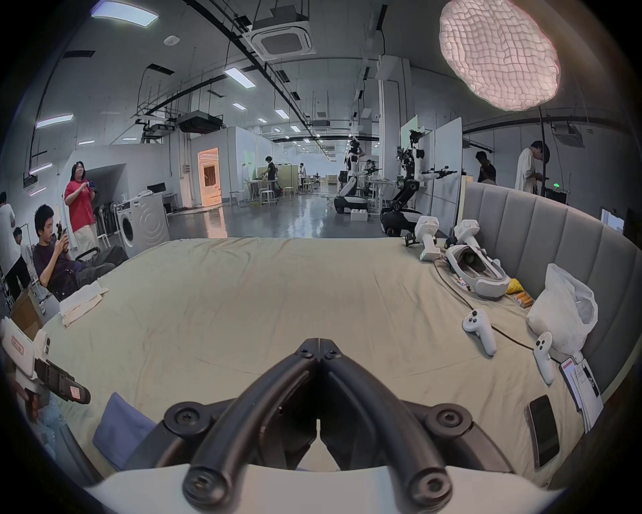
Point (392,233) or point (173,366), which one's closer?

point (173,366)

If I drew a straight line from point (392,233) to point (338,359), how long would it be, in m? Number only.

2.61

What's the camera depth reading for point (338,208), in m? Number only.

3.93

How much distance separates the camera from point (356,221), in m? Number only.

3.39

